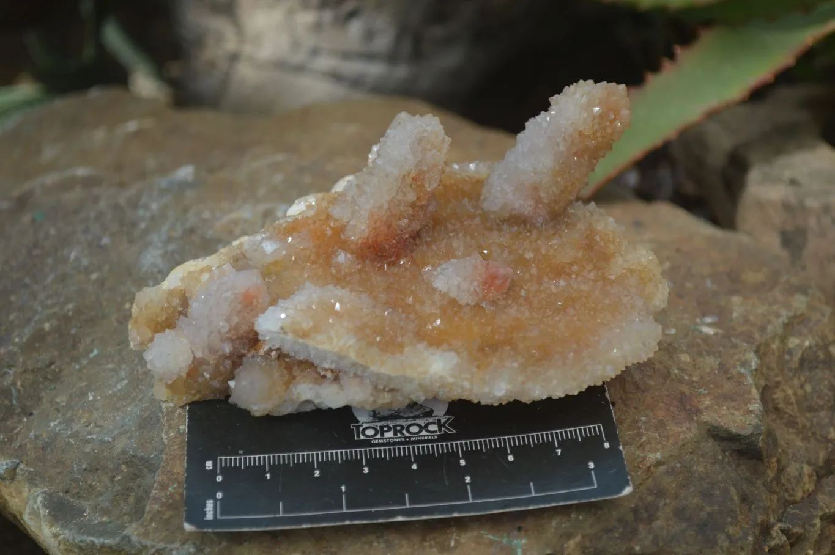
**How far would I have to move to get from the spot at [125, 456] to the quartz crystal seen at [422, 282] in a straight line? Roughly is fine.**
Going straight from the spot at [125, 456] to the quartz crystal seen at [422, 282] covers 3 inches.

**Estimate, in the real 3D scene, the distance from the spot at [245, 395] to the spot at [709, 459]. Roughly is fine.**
A string stretched from the spot at [245, 395] to the spot at [709, 459] would measure 4 inches.

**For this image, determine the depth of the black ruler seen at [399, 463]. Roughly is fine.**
From the look of it, the black ruler seen at [399, 463] is 10 inches from the camera.

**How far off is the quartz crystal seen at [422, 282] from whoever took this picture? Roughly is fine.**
In this image, the depth of the quartz crystal seen at [422, 282] is roughly 10 inches.

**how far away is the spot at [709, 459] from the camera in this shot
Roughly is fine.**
Relative to the camera, the spot at [709, 459] sits at a depth of 10 inches.

